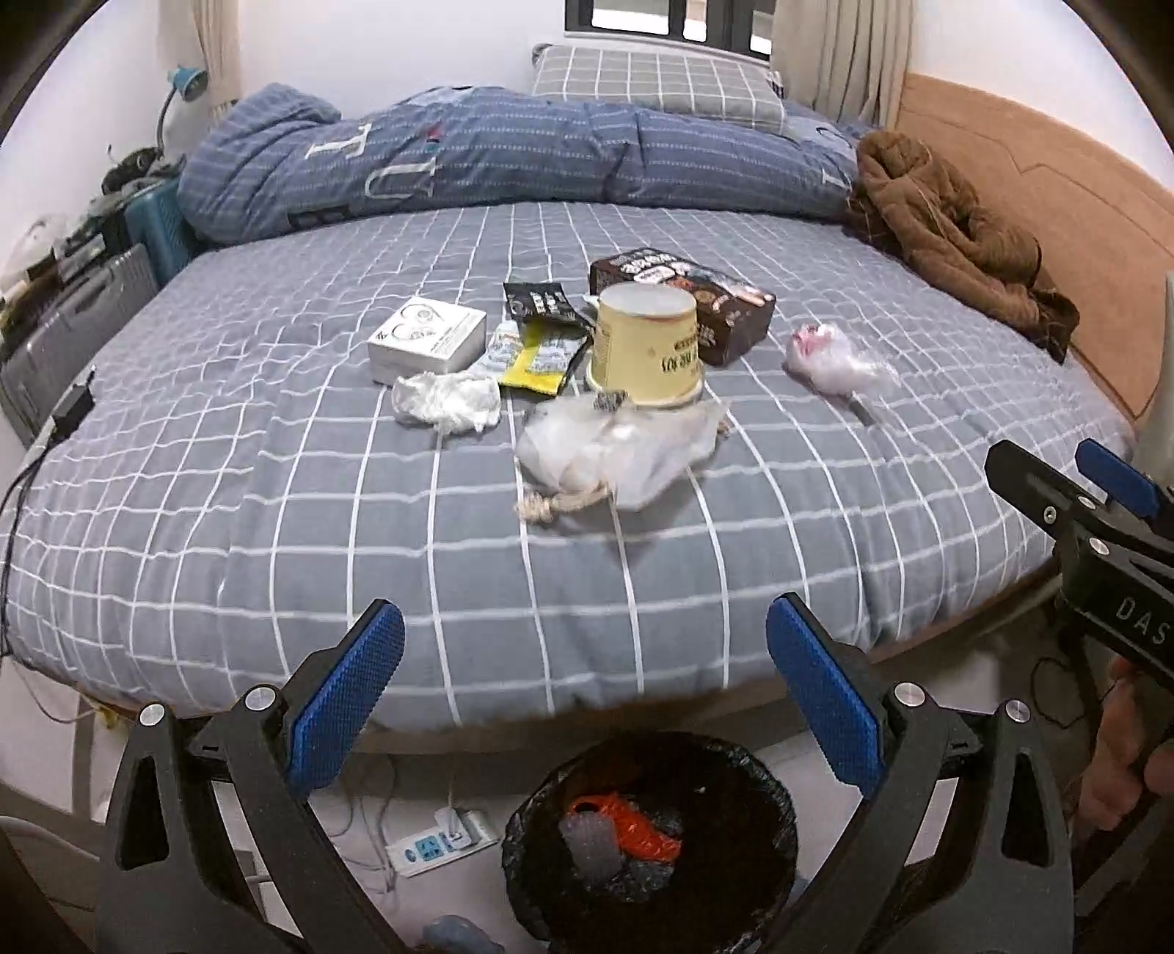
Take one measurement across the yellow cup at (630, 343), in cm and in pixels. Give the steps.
Real size ≈ 7.0 cm
Edge pixels: (594, 341), (698, 349)
Apparent size = √((698 − 594)² + (349 − 341)²) = 104 px
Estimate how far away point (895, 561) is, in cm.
24.2
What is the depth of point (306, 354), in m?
0.36
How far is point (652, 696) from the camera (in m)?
0.22
